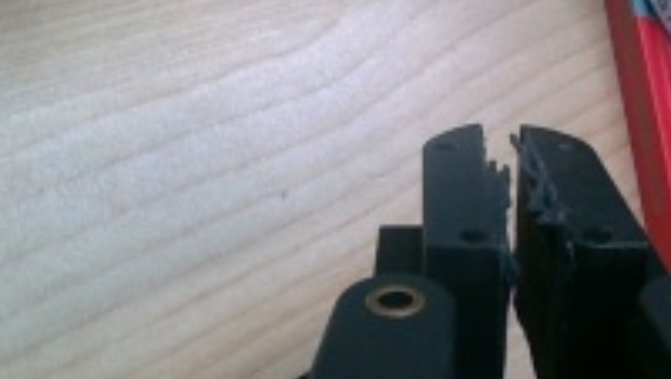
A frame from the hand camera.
Operator: From the camera's point of view, is pixel column 340, row 246 more than 20 cm away?
Robot: No.
Operator: In the actual world, pixel column 357, row 58 is how far from pixel column 340, row 246, in cm? Roughly is fine. Reply in plain English.
Robot: ~4 cm
Operator: How far does the camera sit from pixel column 353, row 253, in cm? Roughly is fine. Reply in plain English.
Robot: It's 15 cm away.
Operator: I'm trying to tell which is farther from the camera, pixel column 357, row 58 or pixel column 669, row 310. Reply in plain English.
Robot: Probably pixel column 357, row 58.
Operator: I'd like to know which is nearer the camera: pixel column 377, row 199 or pixel column 35, row 347. Reply in plain English.
Robot: Pixel column 35, row 347.
Operator: What's the depth of pixel column 243, row 360 in this frame, in cm? Roughly is fine. Reply in plain English.
Robot: Roughly 14 cm from the viewpoint.
